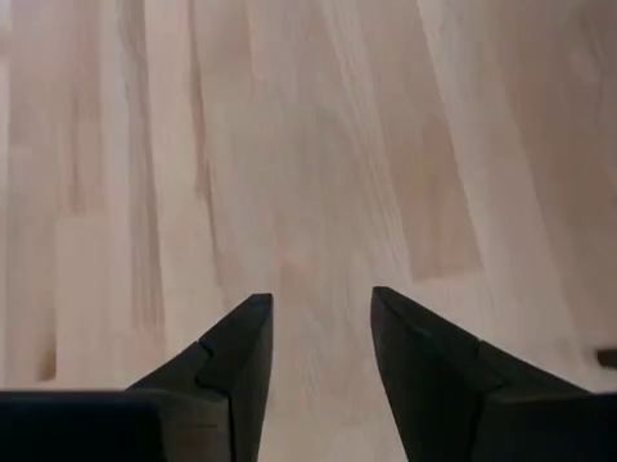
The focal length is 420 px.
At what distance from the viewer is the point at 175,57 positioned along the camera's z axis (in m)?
0.36

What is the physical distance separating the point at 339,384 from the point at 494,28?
0.966 ft

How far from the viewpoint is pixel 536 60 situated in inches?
12.81

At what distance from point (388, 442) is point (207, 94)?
301 millimetres

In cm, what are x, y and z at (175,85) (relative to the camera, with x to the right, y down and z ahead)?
(-11.6, -12.7, 35.6)

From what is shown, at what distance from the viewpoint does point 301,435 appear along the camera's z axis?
286 millimetres

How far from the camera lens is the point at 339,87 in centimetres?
33.8

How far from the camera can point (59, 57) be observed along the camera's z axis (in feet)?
1.24

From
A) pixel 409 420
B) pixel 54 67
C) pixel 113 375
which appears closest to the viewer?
pixel 409 420

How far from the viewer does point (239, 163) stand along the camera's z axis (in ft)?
1.09

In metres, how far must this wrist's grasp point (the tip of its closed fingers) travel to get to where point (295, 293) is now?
0.20

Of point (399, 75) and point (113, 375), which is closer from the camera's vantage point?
point (113, 375)

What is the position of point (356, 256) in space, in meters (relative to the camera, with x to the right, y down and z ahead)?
(0.034, 0.018, 0.308)

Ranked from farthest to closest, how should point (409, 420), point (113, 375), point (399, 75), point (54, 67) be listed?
point (54, 67) → point (399, 75) → point (113, 375) → point (409, 420)

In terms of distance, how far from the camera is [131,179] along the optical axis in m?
0.34

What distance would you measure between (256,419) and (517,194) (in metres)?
0.28

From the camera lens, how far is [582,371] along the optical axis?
278mm

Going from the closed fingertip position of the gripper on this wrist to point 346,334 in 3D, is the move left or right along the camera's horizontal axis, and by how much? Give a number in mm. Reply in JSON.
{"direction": "right", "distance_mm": 24}

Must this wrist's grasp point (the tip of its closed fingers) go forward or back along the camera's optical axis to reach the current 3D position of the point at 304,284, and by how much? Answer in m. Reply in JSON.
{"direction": "forward", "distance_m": 0.198}

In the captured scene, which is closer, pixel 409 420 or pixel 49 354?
pixel 409 420

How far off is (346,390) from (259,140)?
0.20m

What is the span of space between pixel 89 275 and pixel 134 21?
23.7 centimetres

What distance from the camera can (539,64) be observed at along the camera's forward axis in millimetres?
325

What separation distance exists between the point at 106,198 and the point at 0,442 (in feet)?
1.12

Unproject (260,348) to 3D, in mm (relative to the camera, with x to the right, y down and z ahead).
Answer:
(-9, 22, 77)

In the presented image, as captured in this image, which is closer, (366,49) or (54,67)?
(366,49)

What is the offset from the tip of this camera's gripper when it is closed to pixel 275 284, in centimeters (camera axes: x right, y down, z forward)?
(-2.8, 2.0, 20.1)
